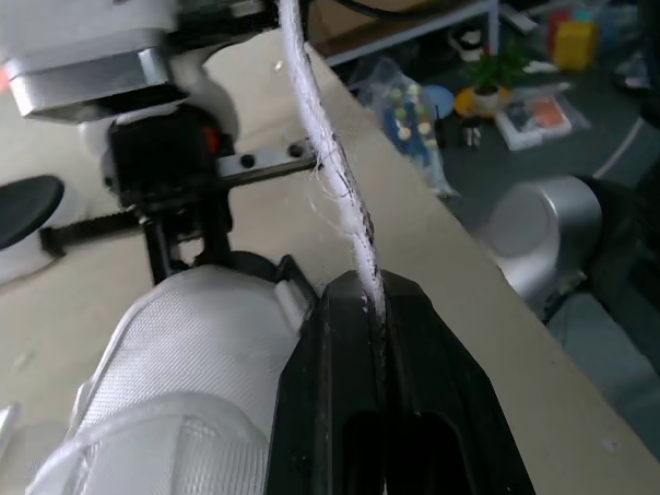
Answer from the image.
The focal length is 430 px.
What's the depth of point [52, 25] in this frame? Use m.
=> Its depth is about 0.094 m.
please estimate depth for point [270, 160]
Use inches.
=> It's 6.7 in away.
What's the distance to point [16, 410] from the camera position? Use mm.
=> Depth: 191 mm.
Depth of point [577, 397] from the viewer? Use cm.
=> That's 14.6 cm.
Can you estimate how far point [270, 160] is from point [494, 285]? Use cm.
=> About 10.8 cm.
